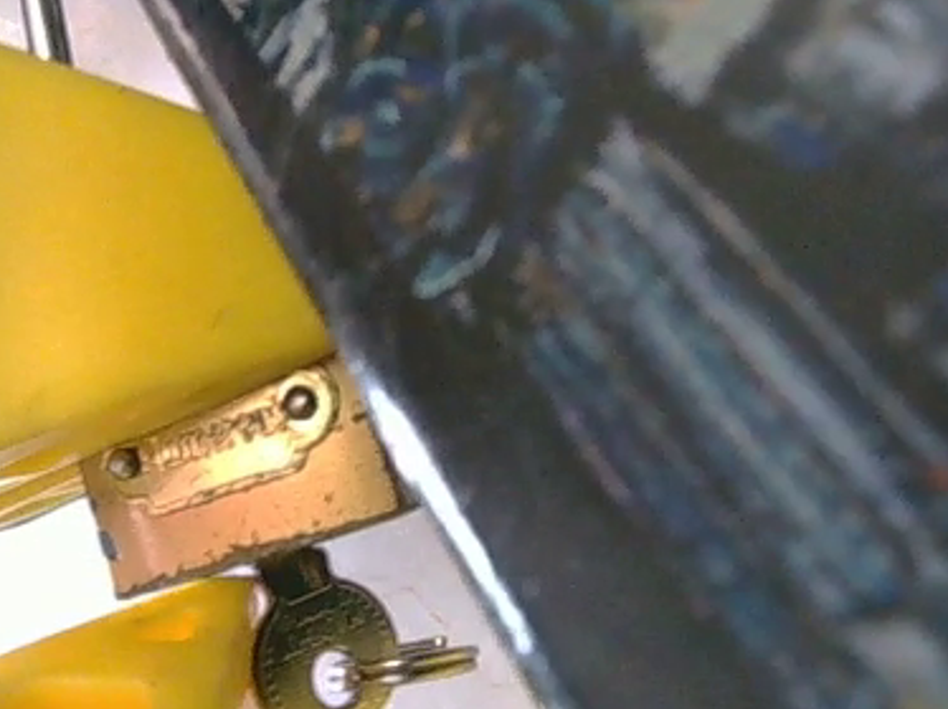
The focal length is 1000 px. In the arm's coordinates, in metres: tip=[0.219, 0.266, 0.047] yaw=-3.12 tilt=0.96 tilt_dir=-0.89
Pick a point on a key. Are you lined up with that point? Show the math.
Key: pixel (323, 654)
Going straight down, the gripper lands at: (414, 625)
Gap right in the image ~ -0.005 m
Gap up in the image ~ -0.002 m
Image right, in the arm's axes = (cos(yaw), sin(yaw)) = (cos(-3.12), sin(-3.12)) = (-1.000, -0.022)
Image up, in the arm's axes = (-sin(yaw), cos(yaw)) = (0.022, -1.000)
Move = gap right * image right + gap up * image up = -0.005 * (-1.000, -0.022) + (-0.002) * (0.022, -1.000) = (0.005, 0.002) m
Target = tip + move = (0.219, 0.266) + (0.005, 0.002) = (0.224, 0.268) m
Length of the move = sqrt(0.005**2 + 0.002**2) = 0.005 m
Lined up (within 0.02 m)? 0.005 < 0.02, so yes
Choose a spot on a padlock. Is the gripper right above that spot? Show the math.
Padlock: pixel (242, 477)
Going straight down, the gripper lands at: (414, 625)
Gap right in the image ~ -0.007 m
Gap up in the image ~ 0.014 m
Image right, in the arm's axes = (cos(yaw), sin(yaw)) = (cos(-3.12), sin(-3.12)) = (-1.000, -0.022)
Image up, in the arm's axes = (-sin(yaw), cos(yaw)) = (0.022, -1.000)
Move = gap right * image right + gap up * image up = -0.007 * (-1.000, -0.022) + 0.014 * (0.022, -1.000) = (0.007, -0.014) m
Target = tip + move = (0.219, 0.266) + (0.007, -0.014) = (0.226, 0.252) m
Length of the move = sqrt(0.007**2 + (-0.014)**2) = 0.016 m
Lined up (within 0.02 m)? 0.016 < 0.02, so yes
